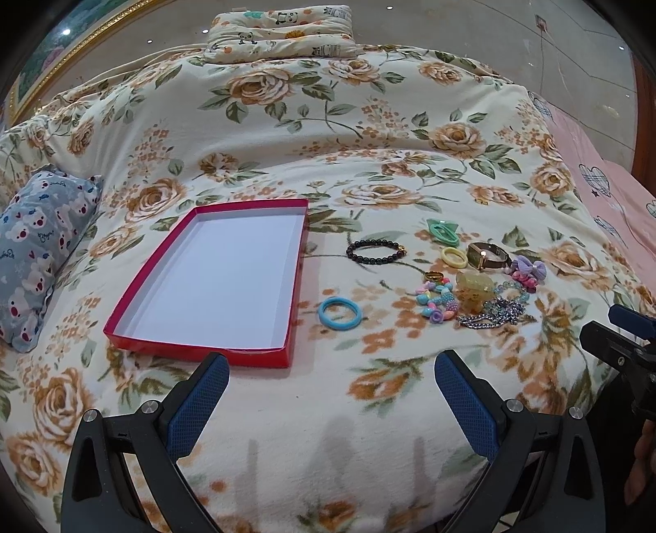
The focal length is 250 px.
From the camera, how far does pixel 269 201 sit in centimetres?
39.6

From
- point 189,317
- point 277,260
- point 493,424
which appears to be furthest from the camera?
point 277,260

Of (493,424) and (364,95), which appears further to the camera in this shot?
(364,95)

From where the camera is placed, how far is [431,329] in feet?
0.687

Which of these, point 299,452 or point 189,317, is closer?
point 299,452

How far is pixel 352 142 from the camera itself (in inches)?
23.48

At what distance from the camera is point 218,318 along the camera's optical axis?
0.243 metres

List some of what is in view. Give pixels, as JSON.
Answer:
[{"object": "red tray", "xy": [123, 333]}]

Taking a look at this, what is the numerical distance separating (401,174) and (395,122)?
0.200m

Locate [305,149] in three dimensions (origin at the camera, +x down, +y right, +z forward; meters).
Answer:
(-0.337, -0.068, 0.587)

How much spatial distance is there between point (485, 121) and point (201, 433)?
939 mm

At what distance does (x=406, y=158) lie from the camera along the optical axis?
1.940 ft

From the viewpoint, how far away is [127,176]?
472 mm

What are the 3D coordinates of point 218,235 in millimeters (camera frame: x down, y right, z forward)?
(-71, -180, 368)

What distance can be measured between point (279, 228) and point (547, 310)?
14.91 inches

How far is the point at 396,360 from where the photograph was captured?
0.187 meters

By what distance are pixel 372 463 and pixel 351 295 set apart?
0.539 ft

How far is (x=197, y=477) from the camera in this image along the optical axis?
11.4cm
